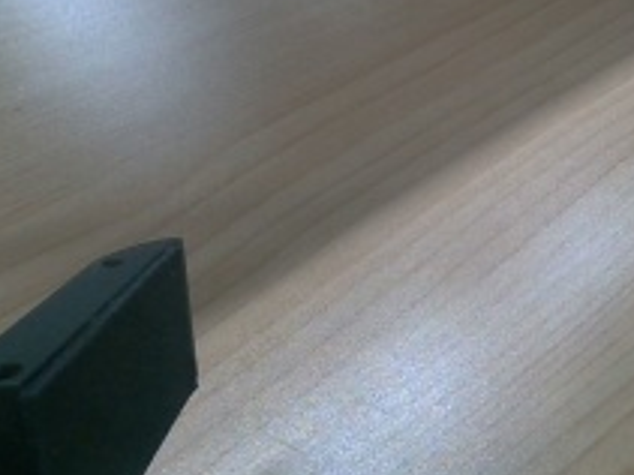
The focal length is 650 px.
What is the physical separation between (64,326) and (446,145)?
125 mm

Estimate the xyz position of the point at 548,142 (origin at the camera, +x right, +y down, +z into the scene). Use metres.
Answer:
(0.064, -0.026, 0.174)

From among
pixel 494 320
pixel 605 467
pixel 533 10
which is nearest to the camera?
pixel 605 467

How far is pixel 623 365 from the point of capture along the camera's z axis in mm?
132

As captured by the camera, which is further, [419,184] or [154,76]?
[154,76]

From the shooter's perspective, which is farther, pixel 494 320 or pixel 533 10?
pixel 533 10

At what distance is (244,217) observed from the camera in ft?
0.550

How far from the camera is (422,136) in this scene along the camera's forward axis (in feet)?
0.590

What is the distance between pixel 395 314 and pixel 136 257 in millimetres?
71

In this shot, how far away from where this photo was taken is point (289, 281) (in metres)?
0.155

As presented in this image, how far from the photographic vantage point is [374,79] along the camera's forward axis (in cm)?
19.6

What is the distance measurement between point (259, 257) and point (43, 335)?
8.9 centimetres

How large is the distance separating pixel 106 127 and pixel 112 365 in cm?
12.8

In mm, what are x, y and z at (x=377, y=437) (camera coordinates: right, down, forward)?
(12, 40, 130)

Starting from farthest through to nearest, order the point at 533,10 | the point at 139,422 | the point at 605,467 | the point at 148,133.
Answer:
1. the point at 533,10
2. the point at 148,133
3. the point at 605,467
4. the point at 139,422

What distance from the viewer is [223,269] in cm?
15.9

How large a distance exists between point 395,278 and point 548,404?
0.045 metres

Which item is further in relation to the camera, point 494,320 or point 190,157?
point 190,157

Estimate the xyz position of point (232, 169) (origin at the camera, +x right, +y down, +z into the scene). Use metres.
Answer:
(-0.021, -0.018, 0.178)

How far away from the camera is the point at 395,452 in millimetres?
128

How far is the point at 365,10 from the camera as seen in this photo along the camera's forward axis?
0.717 feet

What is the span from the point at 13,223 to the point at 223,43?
0.083 metres

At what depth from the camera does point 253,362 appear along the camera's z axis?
14.3 centimetres
